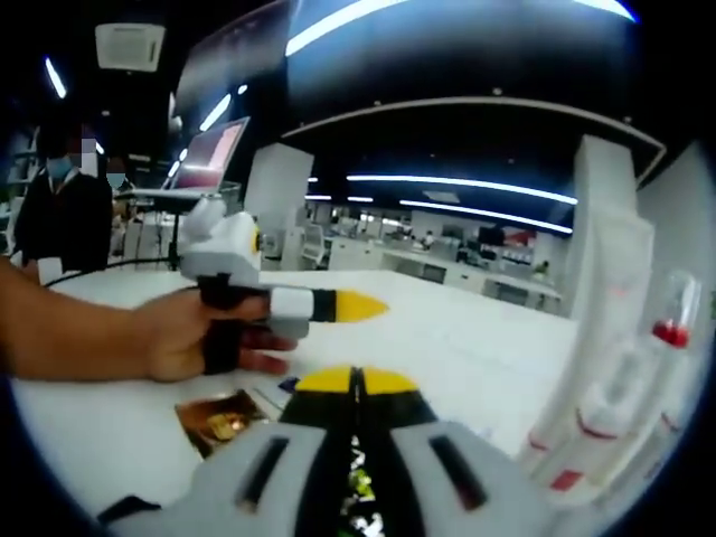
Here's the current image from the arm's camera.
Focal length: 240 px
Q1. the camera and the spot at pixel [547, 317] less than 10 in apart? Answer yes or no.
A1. no

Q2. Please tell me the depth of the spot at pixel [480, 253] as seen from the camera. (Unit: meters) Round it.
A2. about 4.66 m

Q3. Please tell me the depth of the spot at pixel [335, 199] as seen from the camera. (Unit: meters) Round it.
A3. about 5.54 m

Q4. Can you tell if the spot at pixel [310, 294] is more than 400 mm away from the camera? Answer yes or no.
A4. no

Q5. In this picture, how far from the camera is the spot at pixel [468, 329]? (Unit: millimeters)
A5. about 415 mm

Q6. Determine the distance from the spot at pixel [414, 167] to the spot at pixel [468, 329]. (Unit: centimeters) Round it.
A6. about 484 cm

